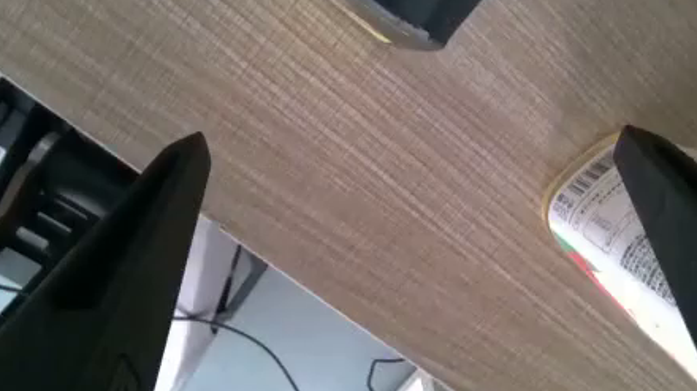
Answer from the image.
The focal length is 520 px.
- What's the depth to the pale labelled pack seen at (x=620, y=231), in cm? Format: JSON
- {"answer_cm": 18.5}
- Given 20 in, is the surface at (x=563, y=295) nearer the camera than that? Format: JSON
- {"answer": true}
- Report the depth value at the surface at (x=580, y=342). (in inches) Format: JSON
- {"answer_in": 9.9}
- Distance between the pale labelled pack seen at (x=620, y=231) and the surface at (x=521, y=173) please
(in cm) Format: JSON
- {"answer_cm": 5.3}
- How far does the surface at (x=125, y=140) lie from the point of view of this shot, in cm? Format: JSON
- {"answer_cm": 22.1}
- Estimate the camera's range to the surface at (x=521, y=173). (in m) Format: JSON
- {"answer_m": 0.227}
